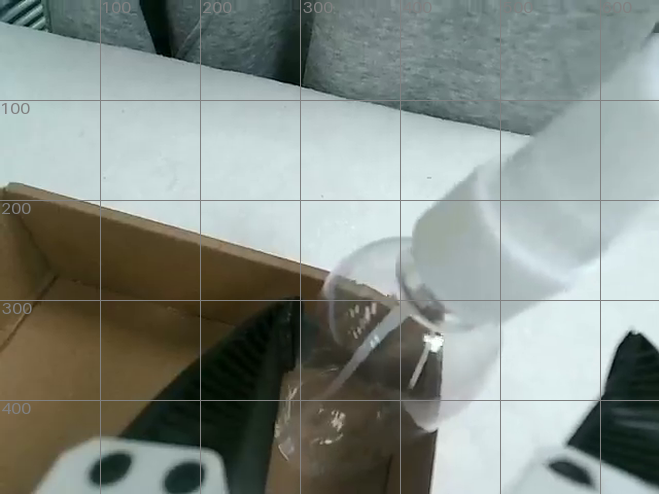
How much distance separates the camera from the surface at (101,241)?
~17.8 centimeters
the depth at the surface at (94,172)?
~24.7 centimeters
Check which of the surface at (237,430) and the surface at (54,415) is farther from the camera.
The surface at (54,415)
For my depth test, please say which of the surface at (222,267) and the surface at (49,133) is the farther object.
The surface at (49,133)
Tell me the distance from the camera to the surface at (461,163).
~29.4 centimeters
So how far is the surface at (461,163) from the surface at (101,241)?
~21.1 centimeters
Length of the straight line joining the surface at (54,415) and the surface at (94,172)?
~12.7 centimeters
